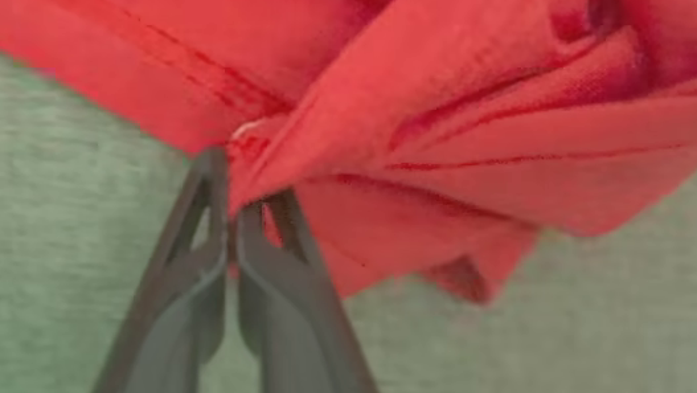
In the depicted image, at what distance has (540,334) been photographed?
6.20 inches

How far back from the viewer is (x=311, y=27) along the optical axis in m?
0.13

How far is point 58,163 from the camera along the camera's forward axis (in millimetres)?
108

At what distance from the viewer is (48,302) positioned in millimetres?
106

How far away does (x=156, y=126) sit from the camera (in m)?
0.11

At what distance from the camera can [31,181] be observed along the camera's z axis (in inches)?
4.17

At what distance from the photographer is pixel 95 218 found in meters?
0.11

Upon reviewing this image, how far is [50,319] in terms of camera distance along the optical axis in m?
0.11

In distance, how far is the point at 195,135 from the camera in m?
0.11

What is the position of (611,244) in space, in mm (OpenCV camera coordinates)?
(62, 11, 170)
